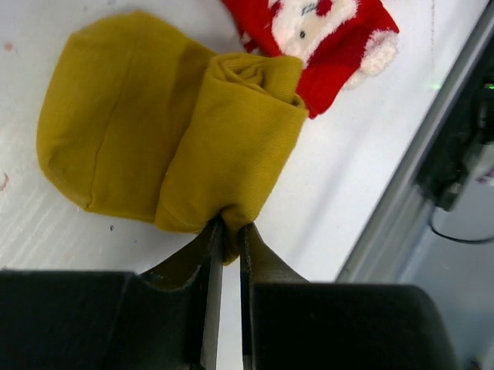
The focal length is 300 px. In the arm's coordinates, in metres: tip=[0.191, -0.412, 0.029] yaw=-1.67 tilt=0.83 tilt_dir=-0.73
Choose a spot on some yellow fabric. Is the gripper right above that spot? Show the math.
Yellow fabric: pixel (170, 134)
Going straight down, the gripper lands at: (217, 212)
Error right in the picture ≈ -0.026 m
Error up in the picture ≈ 0.044 m
Picture right, in the arm's axes = (cos(yaw), sin(yaw)) = (cos(-1.67), sin(-1.67)) = (-0.099, -0.995)
Picture up, in the arm's axes = (-sin(yaw), cos(yaw)) = (0.995, -0.099)
Move = error right · picture right + error up · picture up = -0.026 · (-0.099, -0.995) + 0.044 · (0.995, -0.099) = (0.046, 0.022) m
Goal = tip + move = (0.191, -0.412) + (0.046, 0.022) = (0.237, -0.390) m
Distance to move = √(0.046² + 0.022²) = 0.051 m
Lined up (within 0.02 m)? 0.051 ≥ 0.02, so no
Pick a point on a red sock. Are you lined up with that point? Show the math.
Red sock: pixel (343, 38)
Going straight down, the gripper lands at: (217, 212)
Error right in the picture ≈ 0.070 m
Error up in the picture ≈ 0.093 m
Picture right, in the arm's axes = (cos(yaw), sin(yaw)) = (cos(-1.67), sin(-1.67)) = (-0.099, -0.995)
Picture up, in the arm's axes = (-sin(yaw), cos(yaw)) = (0.995, -0.099)
Move = error right · picture right + error up · picture up = 0.070 · (-0.099, -0.995) + 0.093 · (0.995, -0.099) = (0.086, -0.079) m
Goal = tip + move = (0.191, -0.412) + (0.086, -0.079) = (0.277, -0.491) m
Distance to move = √(0.086² + (-0.079)²) = 0.117 m
Lined up (within 0.02 m)? 0.117 ≥ 0.02, so no
